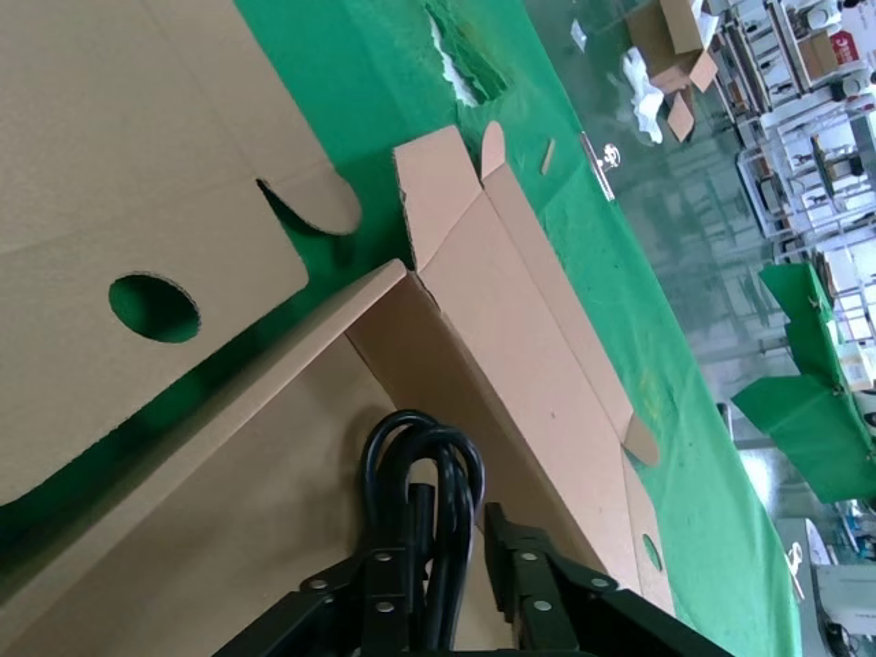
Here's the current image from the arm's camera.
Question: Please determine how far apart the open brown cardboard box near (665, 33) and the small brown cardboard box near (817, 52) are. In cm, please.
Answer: I'd say 332.7 cm.

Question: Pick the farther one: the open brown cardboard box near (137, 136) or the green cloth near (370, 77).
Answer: That would be the green cloth.

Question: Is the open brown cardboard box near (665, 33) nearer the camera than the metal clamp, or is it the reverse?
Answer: The metal clamp, I think.

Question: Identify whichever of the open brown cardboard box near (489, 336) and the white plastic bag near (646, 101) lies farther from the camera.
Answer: Probably the white plastic bag.

